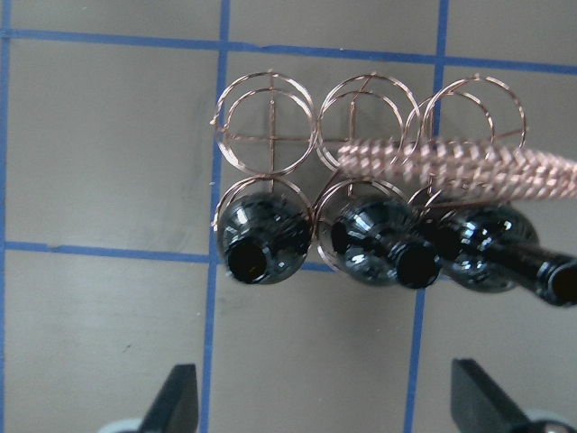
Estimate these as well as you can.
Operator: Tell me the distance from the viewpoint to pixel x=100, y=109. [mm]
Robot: Around 462 mm.
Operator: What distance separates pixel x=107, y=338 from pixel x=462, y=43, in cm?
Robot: Around 51.8 cm.
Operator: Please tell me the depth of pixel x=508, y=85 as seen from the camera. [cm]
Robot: 45.3 cm from the camera.
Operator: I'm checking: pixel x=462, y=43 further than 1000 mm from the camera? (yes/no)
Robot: no
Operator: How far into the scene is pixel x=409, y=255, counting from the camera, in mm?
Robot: Estimated at 221 mm.
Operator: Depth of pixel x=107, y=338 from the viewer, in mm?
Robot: Depth: 482 mm.
